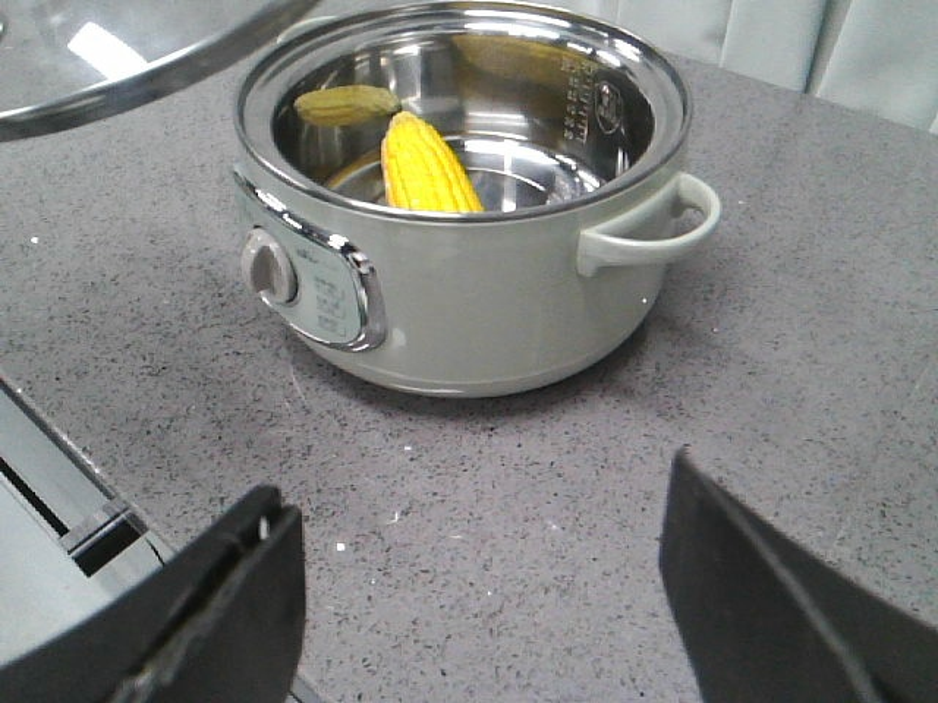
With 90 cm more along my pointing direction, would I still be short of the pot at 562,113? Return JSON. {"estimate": false}
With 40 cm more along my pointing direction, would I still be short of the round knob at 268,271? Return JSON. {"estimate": false}
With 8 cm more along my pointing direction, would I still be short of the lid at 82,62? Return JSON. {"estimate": true}
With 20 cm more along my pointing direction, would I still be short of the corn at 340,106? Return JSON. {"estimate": true}
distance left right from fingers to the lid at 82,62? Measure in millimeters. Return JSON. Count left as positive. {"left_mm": 132}
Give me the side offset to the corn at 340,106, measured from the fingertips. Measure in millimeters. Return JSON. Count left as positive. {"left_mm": 82}
